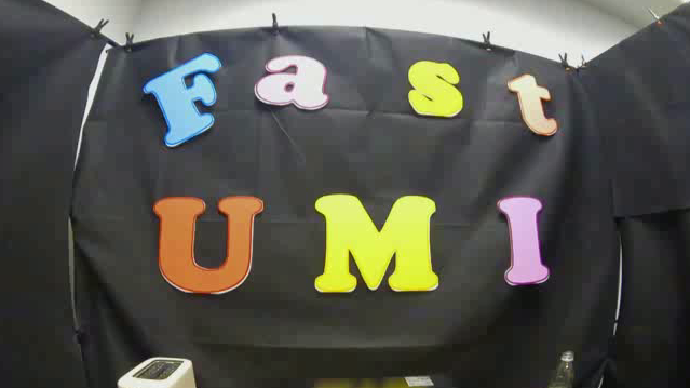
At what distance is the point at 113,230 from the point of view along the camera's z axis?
759mm

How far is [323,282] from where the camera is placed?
82.1cm

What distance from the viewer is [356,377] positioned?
0.761m

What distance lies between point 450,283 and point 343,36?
913 millimetres

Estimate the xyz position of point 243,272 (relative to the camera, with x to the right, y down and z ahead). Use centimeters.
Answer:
(-25.0, 21.8, 80.3)

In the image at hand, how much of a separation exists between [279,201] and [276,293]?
0.262 meters

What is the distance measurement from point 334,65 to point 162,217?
70.3 cm

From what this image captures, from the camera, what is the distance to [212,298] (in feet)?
2.532

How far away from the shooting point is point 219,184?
2.795 ft

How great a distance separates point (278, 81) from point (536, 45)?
1118mm

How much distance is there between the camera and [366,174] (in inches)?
35.80

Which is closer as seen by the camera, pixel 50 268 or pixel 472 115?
pixel 50 268

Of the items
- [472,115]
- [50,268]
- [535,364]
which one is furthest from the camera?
[472,115]

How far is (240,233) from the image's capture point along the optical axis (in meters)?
0.828

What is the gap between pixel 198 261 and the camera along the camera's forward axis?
2.604 ft

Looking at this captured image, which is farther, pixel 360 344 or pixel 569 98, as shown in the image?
pixel 569 98

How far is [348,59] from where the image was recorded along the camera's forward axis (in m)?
1.008

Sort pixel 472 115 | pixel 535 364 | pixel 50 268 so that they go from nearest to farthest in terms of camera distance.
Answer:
1. pixel 50 268
2. pixel 535 364
3. pixel 472 115

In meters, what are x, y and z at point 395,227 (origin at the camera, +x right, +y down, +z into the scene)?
(0.132, 0.095, 0.883)

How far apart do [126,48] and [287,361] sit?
124.9 cm

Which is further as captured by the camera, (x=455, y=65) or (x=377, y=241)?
(x=455, y=65)

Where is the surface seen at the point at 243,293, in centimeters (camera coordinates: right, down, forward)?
(-24.9, 27.4, 78.8)

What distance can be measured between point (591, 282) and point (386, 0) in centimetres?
129.7
